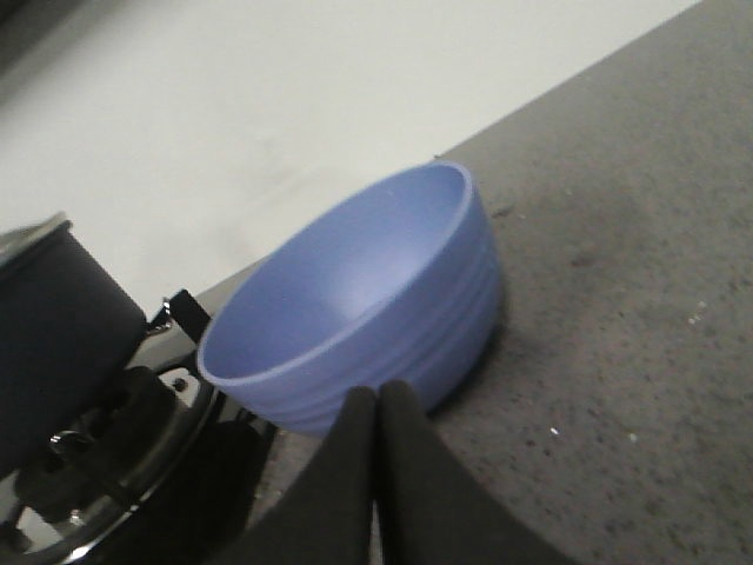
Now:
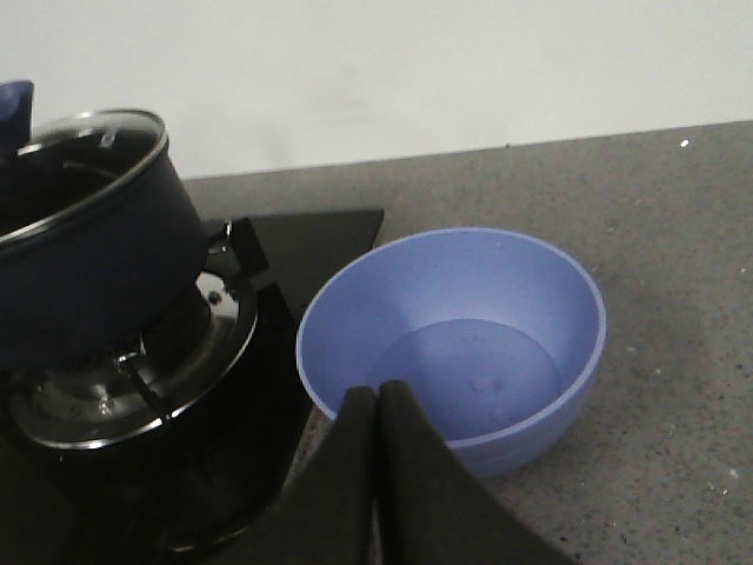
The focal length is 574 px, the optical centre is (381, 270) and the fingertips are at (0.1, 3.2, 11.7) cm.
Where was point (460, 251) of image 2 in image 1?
[364, 219]
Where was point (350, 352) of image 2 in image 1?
[289, 356]
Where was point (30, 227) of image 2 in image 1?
out of view
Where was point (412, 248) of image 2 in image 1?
[317, 235]
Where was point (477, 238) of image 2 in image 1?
[371, 197]
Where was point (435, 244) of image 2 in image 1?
[338, 222]
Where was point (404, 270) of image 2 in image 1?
[317, 260]
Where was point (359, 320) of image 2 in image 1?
[285, 322]
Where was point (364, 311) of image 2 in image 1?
[289, 313]
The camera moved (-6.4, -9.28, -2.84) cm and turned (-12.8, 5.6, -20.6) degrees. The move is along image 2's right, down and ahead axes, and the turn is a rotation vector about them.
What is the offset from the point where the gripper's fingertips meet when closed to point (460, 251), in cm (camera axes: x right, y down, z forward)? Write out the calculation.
Match in image 1: (364, 219)
Lens distortion: small
Without the rotation = (364, 219) rotated by (12.8, -5.6, 20.6) degrees = (350, 74)
Parallax in y = 74 − 251 = -177 px
Pixels from centre = 74 − 270 = -196 px
Depth = (focal length × move down − pixels from centre × move ahead) / parallax = (574 × (-9.28) − (-196) × (-2.84)) / (-177) = (-5326.72 − 556.64) / (-177) = -5883.36 / (-177) = 33.2 cm
Right of the camera = (x − centre x) × depth / focal length = (460 − 381) × 33.2 / 574 = 4.6 cm
Down from the camera = (y − centre y) × depth / focal length = (251 − 270) × 33.2 / 574 = -1.1 cm
Offset = (right, down, depth) − fingertips = (4.6, -1.1, 33.2) − (0.1, 3.2, 11.7) = (4.5, -4.3, 21.5) cm
Would the fingertips close on that exact spot? no
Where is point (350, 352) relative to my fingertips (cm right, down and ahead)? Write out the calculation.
Match in image 1: (289, 356)
Lens distortion: small
Without the rotation = (289, 356) rotated by (12.8, -5.6, 20.6) degrees = (230, 181)
Parallax in y = 181 − 352 = -171 px
Pixels from centre = 181 − 270 = -89 px
Depth = (focal length × move down − pixels from centre × move ahead) / parallax = (574 × (-9.28) − (-89) × (-2.84)) / (-171) = (-5326.72 − 252.76) / (-171) = -5579.48 / (-171) = 32.6 cm
Right of the camera = (x − centre x) × depth / focal length = (350 − 381) × 32.6 / 574 = -1.8 cm
Down from the camera = (y − centre y) × depth / focal length = (352 − 270) × 32.6 / 574 = 4.7 cm
Offset = (right, down, depth) − fingertips = (-1.8, 4.7, 32.6) − (0.1, 3.2, 11.7) = (-1.9, 1.5, 20.9) cm
Would the fingertips close on that exact spot? no
